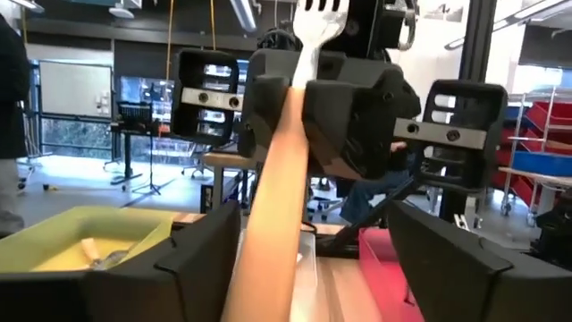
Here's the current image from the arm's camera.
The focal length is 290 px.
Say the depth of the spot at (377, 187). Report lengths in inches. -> 88.3 in
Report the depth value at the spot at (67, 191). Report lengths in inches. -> 133.4 in
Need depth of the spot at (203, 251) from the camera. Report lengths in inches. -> 2.8 in
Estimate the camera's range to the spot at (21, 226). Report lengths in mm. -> 1276 mm
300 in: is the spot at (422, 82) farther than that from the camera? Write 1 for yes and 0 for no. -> 0
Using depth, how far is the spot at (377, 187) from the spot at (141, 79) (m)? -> 4.017 m
